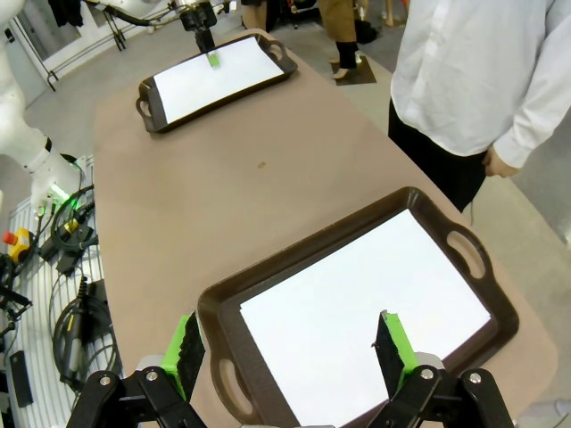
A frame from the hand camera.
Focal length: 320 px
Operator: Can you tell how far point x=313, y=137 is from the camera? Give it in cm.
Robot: Its depth is about 61.7 cm.
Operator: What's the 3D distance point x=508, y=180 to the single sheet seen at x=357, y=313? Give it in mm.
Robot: The distance is about 1516 mm.
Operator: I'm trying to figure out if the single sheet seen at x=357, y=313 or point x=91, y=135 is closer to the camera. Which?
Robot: The single sheet seen at x=357, y=313 is closer.
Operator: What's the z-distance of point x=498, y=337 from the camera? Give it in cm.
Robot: Approximately 35.8 cm.
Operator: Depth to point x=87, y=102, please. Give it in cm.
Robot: Looks like 265.8 cm.
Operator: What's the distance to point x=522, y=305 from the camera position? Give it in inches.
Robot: 15.0 in.
